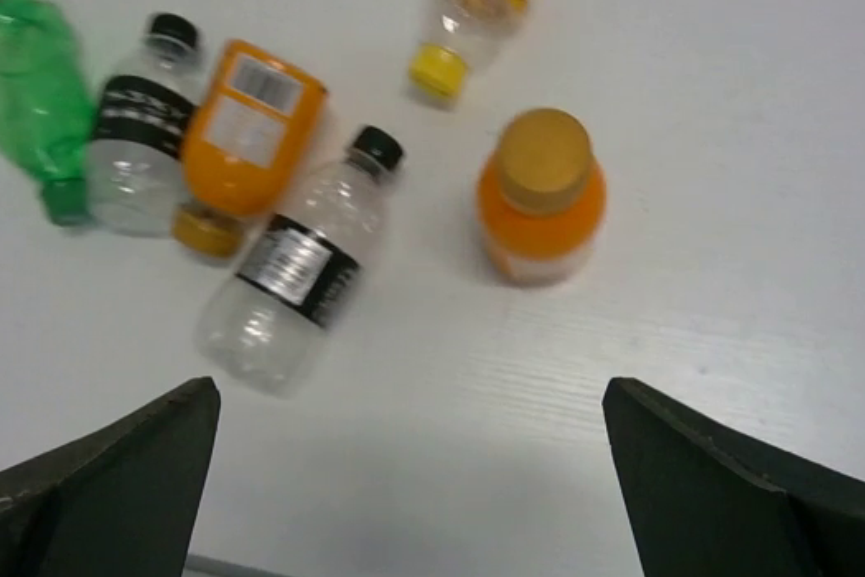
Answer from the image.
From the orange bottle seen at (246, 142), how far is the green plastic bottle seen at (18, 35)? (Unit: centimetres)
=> approximately 19.1 centimetres
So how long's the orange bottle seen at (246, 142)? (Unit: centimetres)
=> approximately 11.4 centimetres
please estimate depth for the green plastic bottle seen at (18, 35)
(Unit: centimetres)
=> approximately 40.8 centimetres
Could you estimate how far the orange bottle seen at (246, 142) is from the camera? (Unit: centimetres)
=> approximately 34.8 centimetres
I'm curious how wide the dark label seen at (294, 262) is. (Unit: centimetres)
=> approximately 5.4 centimetres
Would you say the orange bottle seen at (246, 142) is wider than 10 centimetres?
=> nope
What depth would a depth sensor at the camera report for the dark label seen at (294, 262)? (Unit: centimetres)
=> approximately 33.4 centimetres
